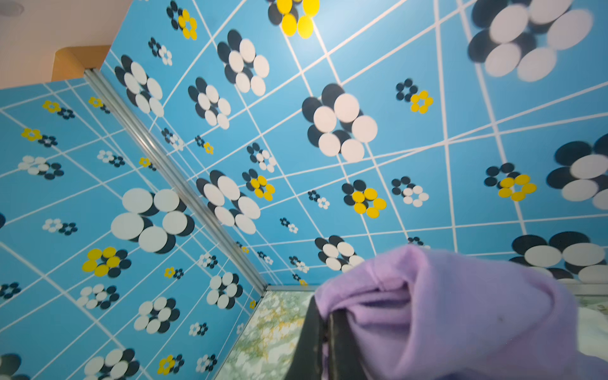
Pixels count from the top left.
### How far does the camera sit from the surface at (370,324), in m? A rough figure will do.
~0.08 metres

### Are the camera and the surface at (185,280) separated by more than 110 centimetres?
no

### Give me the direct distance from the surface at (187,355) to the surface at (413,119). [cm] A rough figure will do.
~96 centimetres

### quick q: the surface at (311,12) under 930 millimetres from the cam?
yes

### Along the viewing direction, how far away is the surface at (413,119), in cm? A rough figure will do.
~41 centimetres

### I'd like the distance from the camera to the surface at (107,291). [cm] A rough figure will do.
~59 centimetres

